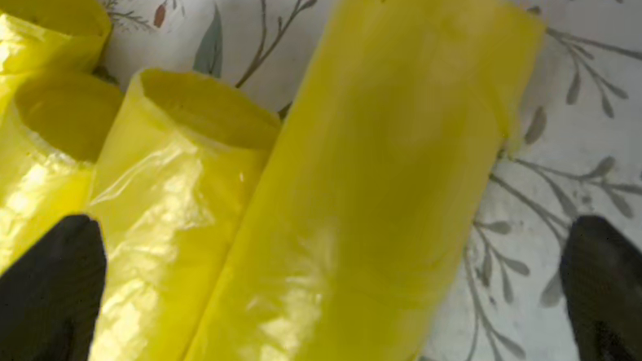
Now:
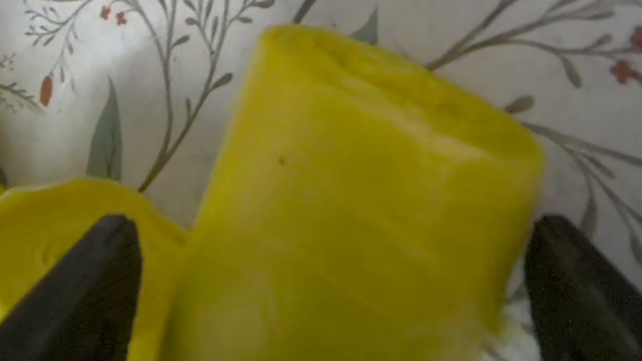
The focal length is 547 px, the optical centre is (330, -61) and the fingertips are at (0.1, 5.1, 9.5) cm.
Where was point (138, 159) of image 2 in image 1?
[236, 63]
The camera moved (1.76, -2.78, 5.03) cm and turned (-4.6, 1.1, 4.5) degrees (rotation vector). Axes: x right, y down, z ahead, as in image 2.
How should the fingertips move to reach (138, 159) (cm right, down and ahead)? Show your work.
In image 1: (236, 63)
Lens distortion: small
With the camera's turn undone = (236, 63) rotated by (4.6, -1.1, -4.5) degrees = (235, 25)
Parallax in y = 25 - 159 = -134 px
Pixels from centre = 25 - (-61) = 86 px
Depth = (focal length * move down - pixels from centre * move ahead) / parallax = (547 * (-2.78) - 86 * 5.03) / (-134) = (-1520.66 - 432.58) / (-134) = -1953.24 / (-134) = 14.6 cm
Right of the camera ~ -5.1 cm
Down from the camera ~ 5.5 cm
From the fingertips = (right, down, depth) - fingertips = (-5.1, 5.5, 14.6) - (0.1, 5.1, 9.5) = (-5.2, 0.4, 5.1) cm
Between the fingers? no
